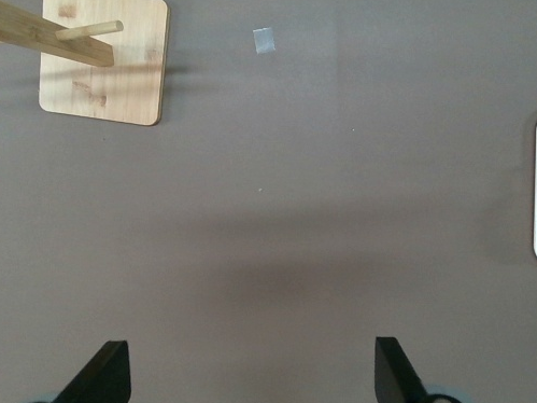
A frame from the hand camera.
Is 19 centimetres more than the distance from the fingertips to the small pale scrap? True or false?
False

